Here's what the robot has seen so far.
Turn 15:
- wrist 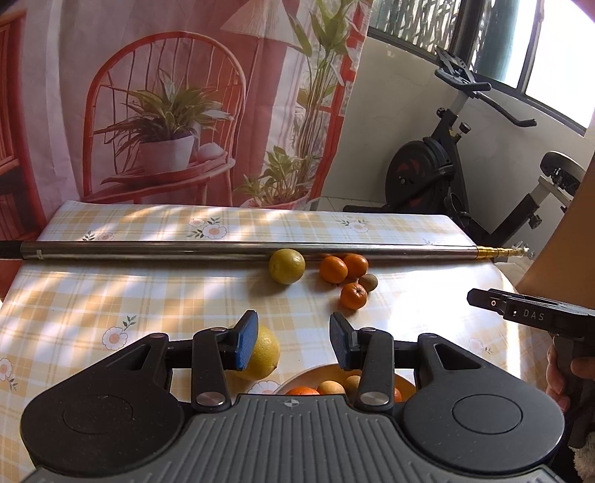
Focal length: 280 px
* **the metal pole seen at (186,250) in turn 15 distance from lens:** 14.0 inches.
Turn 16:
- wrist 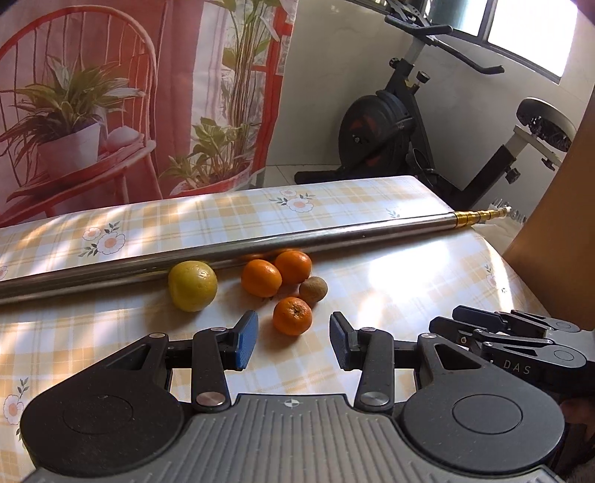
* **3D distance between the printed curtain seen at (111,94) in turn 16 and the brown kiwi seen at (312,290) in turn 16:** 21.1 inches.
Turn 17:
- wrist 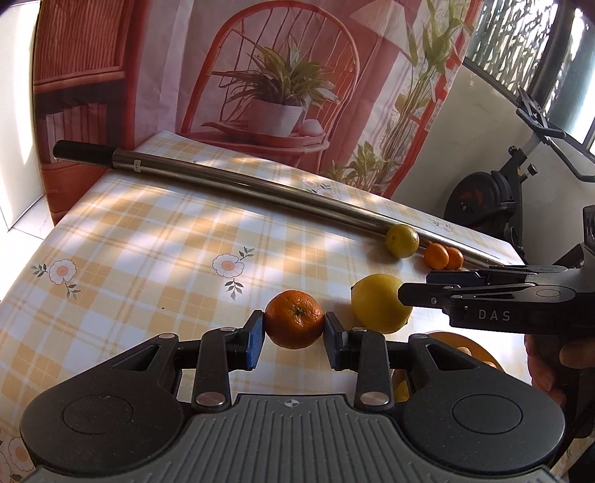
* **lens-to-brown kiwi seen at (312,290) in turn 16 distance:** 10.8 inches.
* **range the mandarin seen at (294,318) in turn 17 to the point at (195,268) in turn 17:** 5.8 inches.
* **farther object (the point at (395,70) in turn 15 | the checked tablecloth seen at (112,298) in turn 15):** The point at (395,70) in turn 15.
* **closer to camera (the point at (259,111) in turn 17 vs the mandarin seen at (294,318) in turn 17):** The mandarin seen at (294,318) in turn 17.
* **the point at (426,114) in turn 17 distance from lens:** 34.3 inches.
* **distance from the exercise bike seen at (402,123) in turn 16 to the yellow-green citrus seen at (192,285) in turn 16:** 41.6 inches.
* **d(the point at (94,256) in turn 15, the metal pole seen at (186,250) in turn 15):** 5.6 inches.
